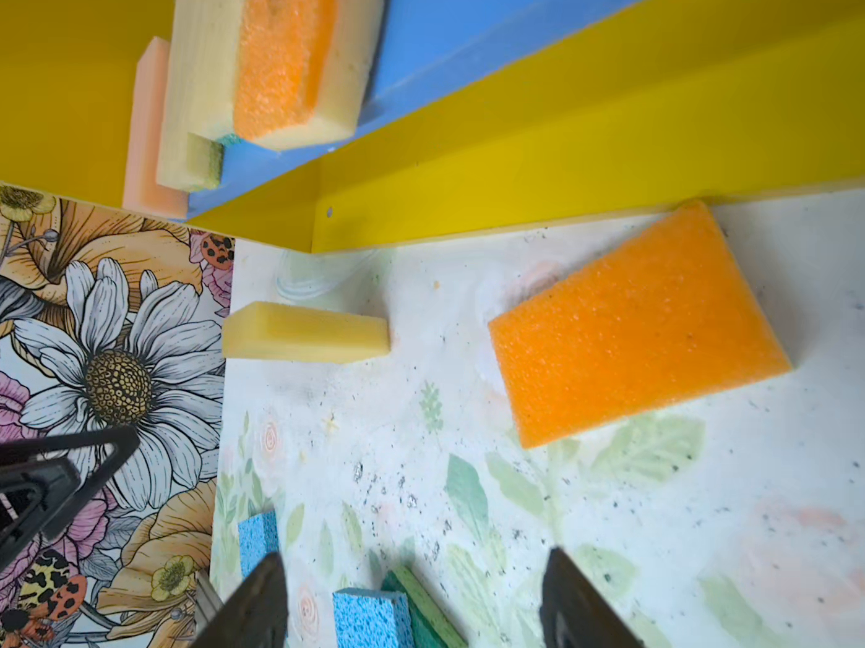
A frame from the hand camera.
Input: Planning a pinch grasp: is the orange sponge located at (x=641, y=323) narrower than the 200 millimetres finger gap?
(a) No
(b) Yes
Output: (b)
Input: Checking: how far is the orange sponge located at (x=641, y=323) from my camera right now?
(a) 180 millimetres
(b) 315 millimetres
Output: (a)
